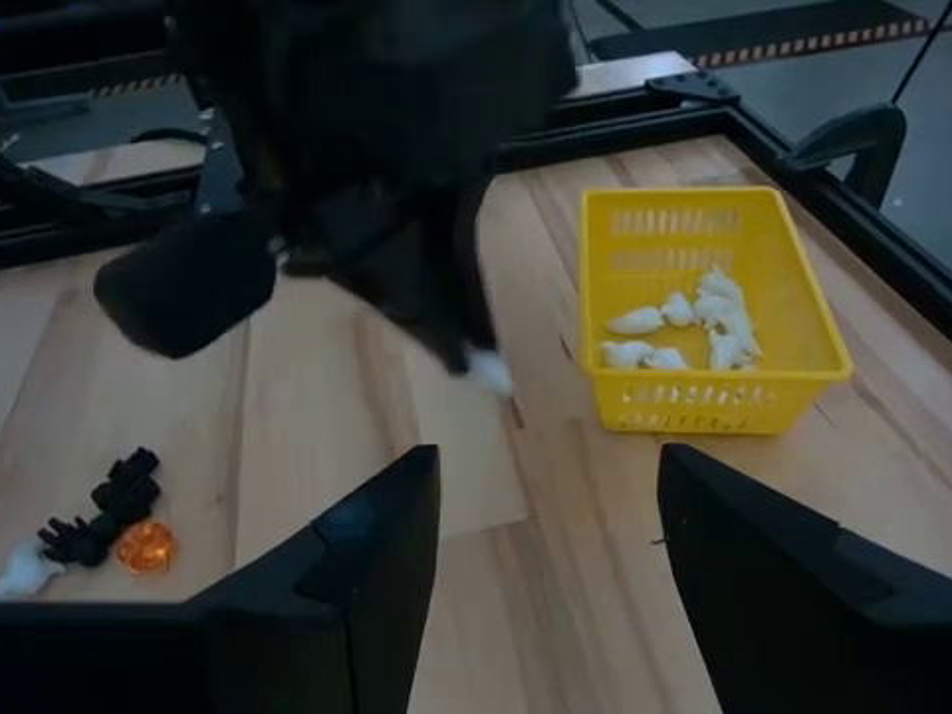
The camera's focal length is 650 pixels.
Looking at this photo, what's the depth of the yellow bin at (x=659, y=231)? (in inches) Maybe 15.2 inches.
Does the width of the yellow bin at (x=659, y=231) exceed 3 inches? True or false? True
